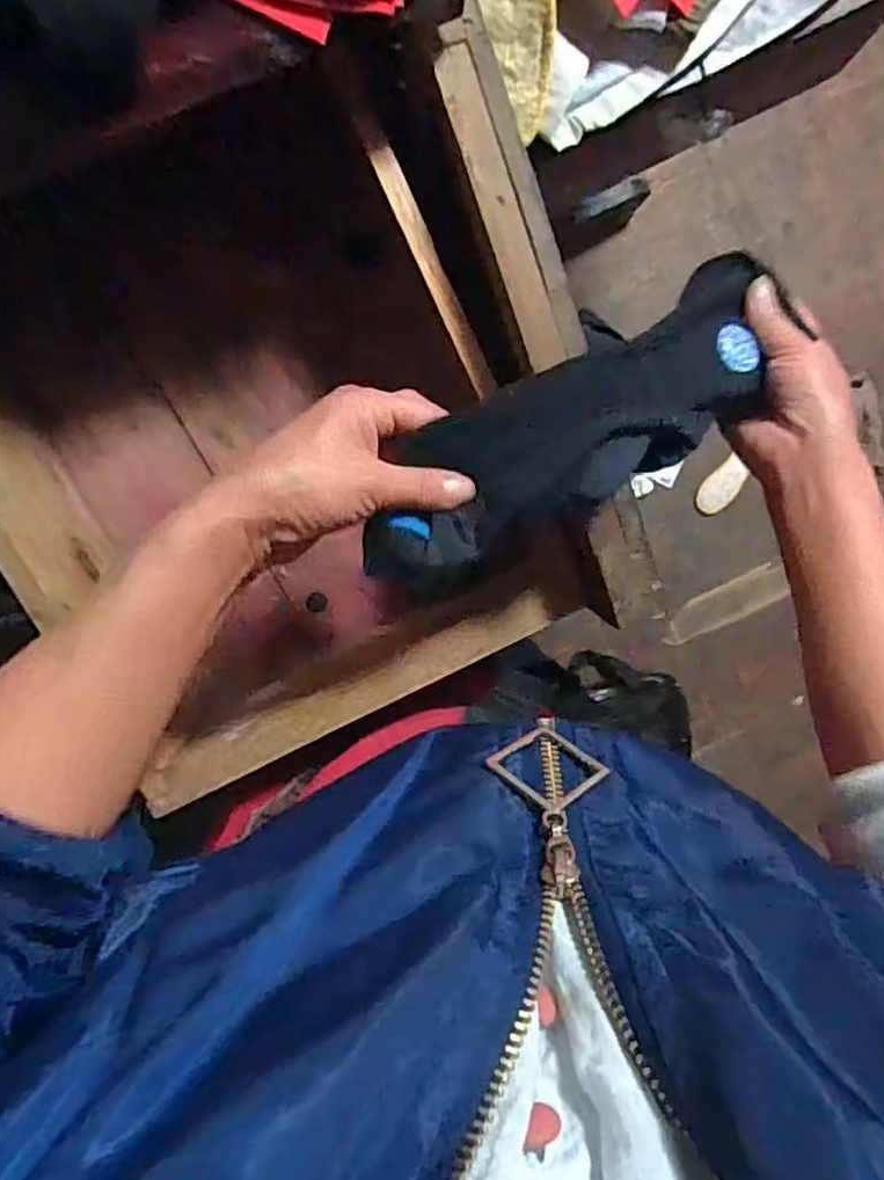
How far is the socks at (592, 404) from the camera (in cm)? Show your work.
Edges: (364, 558), (754, 333)
Actual size ≈ 23.7 cm
Size in pixels = sqrt((754 - 364)^2 + (558 - 333)^2) = 450 px
Focal length ≈ 710 px
Distance from the camera = focal length * actual size / size in pixels = 710 * 23.7 / 450 = 37.4 cm
